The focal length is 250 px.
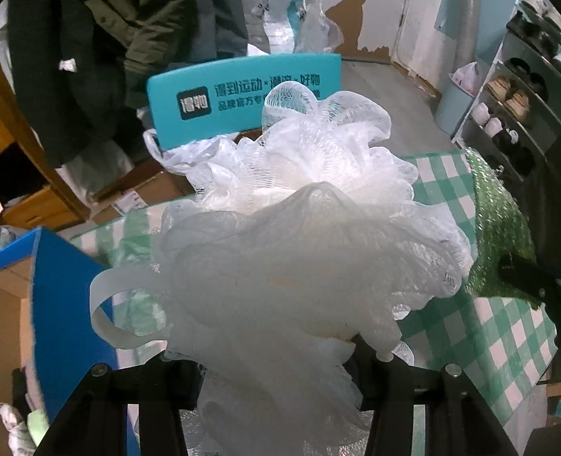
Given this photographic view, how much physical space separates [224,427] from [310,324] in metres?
0.048

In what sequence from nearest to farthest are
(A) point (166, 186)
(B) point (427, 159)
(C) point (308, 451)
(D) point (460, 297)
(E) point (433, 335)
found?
(C) point (308, 451), (E) point (433, 335), (D) point (460, 297), (B) point (427, 159), (A) point (166, 186)

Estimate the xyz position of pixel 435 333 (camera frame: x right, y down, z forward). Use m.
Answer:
(0.171, 0.111, 0.210)

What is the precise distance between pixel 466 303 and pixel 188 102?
489 mm

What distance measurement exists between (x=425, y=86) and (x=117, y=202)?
1744 millimetres

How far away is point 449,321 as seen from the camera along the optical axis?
0.216 m

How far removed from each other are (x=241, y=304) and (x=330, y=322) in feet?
0.089

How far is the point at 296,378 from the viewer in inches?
2.52

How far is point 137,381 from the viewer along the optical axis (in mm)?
60

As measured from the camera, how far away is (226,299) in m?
0.070

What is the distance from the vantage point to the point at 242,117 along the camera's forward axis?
38.6cm

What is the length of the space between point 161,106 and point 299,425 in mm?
423

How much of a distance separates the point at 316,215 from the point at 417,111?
1361 millimetres

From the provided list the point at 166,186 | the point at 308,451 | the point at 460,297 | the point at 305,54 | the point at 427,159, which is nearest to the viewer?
the point at 308,451

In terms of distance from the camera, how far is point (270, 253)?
0.240ft

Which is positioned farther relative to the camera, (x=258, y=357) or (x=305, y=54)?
(x=305, y=54)

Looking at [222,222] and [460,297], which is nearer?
[222,222]

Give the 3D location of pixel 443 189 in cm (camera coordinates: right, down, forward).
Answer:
(23.6, -6.0, 29.6)

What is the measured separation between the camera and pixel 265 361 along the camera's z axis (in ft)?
0.212

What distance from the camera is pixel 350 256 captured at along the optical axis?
0.232 ft

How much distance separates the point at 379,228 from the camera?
7.2cm

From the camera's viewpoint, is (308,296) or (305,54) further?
(305,54)

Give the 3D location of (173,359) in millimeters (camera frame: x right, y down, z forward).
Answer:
(-36, 43, 68)
